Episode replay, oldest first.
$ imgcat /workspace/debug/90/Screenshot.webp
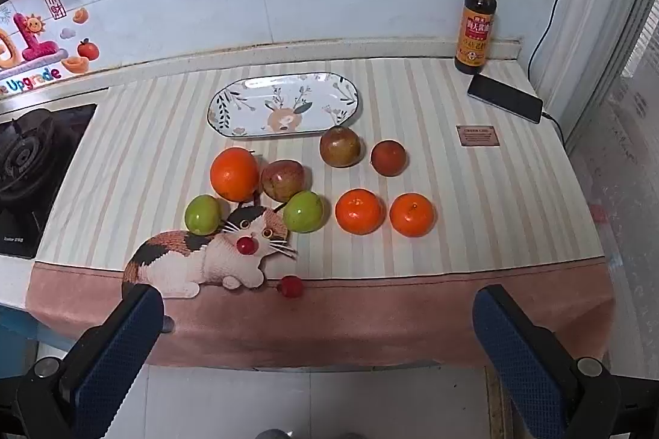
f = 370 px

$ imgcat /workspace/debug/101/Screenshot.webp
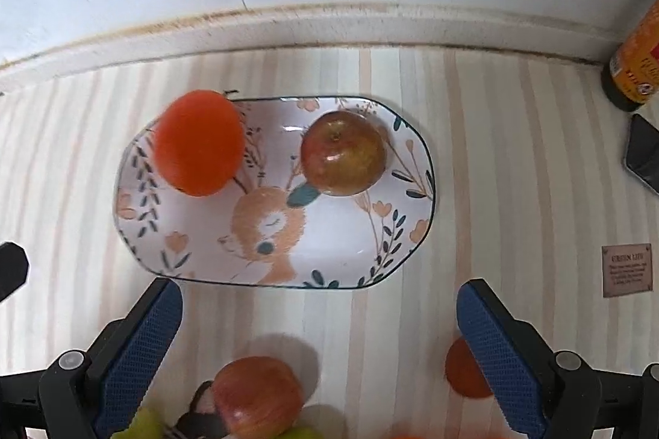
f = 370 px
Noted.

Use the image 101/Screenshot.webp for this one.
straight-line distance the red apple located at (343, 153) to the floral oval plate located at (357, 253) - 8.2 centimeters
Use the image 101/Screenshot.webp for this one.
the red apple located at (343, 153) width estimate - 6.3 centimeters
